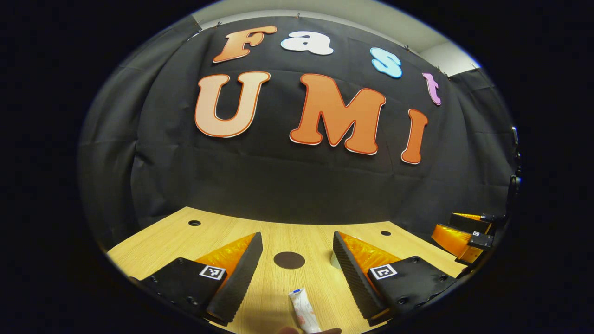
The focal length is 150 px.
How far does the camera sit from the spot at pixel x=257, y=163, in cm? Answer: 52.7cm.
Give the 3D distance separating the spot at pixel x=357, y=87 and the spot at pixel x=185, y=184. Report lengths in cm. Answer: 87.2cm.
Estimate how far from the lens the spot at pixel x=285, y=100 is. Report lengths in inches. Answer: 19.3in.
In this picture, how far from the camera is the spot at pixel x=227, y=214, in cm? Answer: 53.2cm.
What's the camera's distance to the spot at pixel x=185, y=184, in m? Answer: 0.511m.
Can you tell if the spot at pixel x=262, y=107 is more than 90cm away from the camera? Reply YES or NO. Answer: NO.
